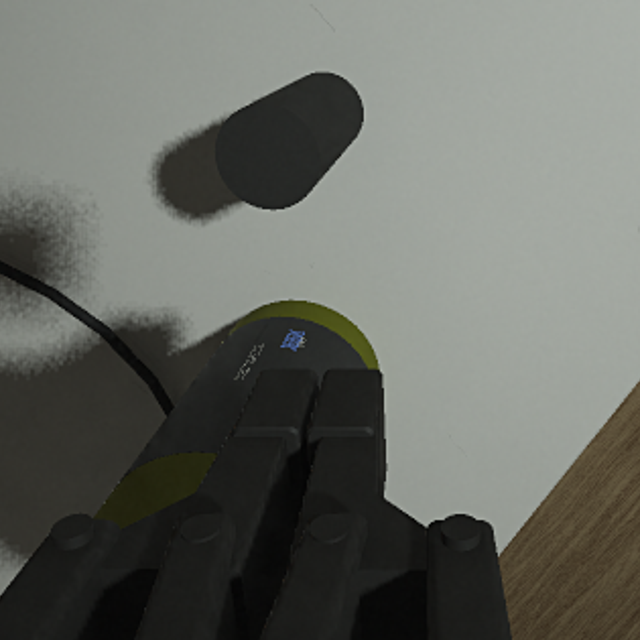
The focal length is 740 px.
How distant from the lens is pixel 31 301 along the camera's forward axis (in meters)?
0.30

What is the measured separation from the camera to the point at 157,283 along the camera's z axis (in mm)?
288

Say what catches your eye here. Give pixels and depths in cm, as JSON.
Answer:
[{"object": "cylinder", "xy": [287, 141], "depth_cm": 18.2}]

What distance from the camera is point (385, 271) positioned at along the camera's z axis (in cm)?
26.7

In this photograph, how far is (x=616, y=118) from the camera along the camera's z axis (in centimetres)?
22.7

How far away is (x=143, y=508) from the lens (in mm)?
179

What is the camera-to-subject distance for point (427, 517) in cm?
30.9

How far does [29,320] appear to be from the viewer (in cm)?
30.7

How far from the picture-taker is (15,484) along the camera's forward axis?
345mm
